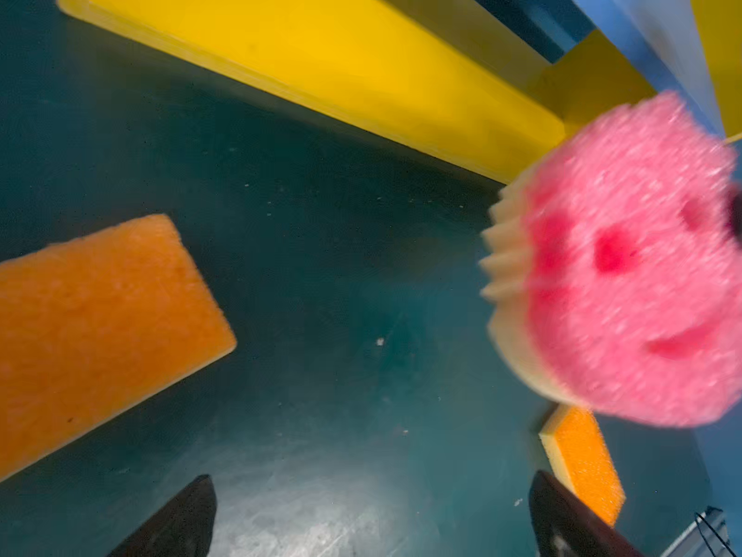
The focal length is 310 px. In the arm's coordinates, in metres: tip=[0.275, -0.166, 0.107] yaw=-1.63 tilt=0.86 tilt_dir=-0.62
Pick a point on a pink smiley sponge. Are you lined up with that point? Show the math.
Pink smiley sponge: at (627, 291)
Going straight down, the gripper lands at: (276, 439)
Gap right in the picture ≈ 0.058 m
Gap up in the picture ≈ 0.053 m
Picture right, in the arm's axes = (cos(yaw), sin(yaw)) = (cos(-1.63), sin(-1.63)) = (-0.059, -0.998)
Picture up, in the arm's axes = (-sin(yaw), cos(yaw)) = (0.998, -0.059)
Move = gap right × picture right + gap up × picture up = 0.058 × (-0.059, -0.998) + 0.053 × (0.998, -0.059) = (0.049, -0.061) m
New position = tip + move = (0.275, -0.166) + (0.049, -0.061) = (0.324, -0.227) m
Length of the move = √(0.049² + (-0.061)²) = 0.078 m
Lined up (within 0.02 m)? 0.078 ≥ 0.02, so no
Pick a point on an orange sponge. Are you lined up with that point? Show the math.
Orange sponge: at (67, 331)
Going straight down, the gripper lands at: (276, 439)
Gap right in the picture ≈ -0.091 m
Gap up in the picture ≈ 0.048 m
Picture right, in the arm's axes = (cos(yaw), sin(yaw)) = (cos(-1.63), sin(-1.63)) = (-0.059, -0.998)
Picture up, in the arm's axes = (-sin(yaw), cos(yaw)) = (0.998, -0.059)
Move = gap right × picture right + gap up × picture up = -0.091 × (-0.059, -0.998) + 0.048 × (0.998, -0.059) = (0.053, 0.088) m
New position = tip + move = (0.275, -0.166) + (0.053, 0.088) = (0.328, -0.078) m
Length of the move = √(0.053² + 0.088²) = 0.103 m
Lined up (within 0.02 m)? 0.103 ≥ 0.02, so no
